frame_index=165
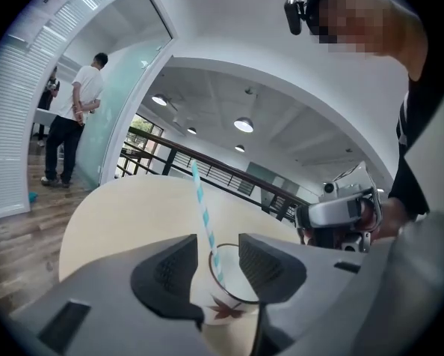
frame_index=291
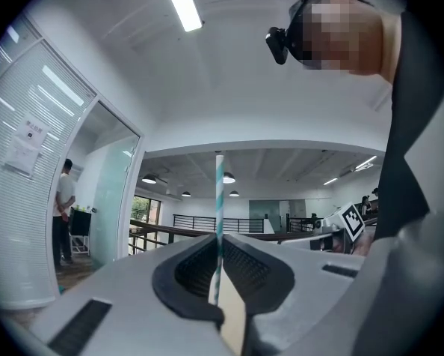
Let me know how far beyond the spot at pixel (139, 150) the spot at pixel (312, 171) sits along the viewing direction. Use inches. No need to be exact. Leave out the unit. 164
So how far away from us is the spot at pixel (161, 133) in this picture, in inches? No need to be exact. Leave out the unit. 71
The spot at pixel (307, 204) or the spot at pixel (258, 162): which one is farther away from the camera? spot at pixel (307, 204)
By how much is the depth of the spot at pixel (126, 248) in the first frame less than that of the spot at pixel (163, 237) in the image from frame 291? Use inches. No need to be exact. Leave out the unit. 220
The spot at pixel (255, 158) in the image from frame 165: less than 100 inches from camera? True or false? false
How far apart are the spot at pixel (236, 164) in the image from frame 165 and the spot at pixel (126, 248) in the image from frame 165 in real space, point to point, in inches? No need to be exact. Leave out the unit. 261
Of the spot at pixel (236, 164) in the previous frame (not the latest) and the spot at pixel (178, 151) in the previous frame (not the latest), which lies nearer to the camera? spot at pixel (178, 151) in the previous frame (not the latest)
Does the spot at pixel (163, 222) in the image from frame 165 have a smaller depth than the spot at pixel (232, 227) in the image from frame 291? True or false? true
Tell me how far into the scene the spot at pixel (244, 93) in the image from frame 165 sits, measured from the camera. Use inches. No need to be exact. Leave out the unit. 126
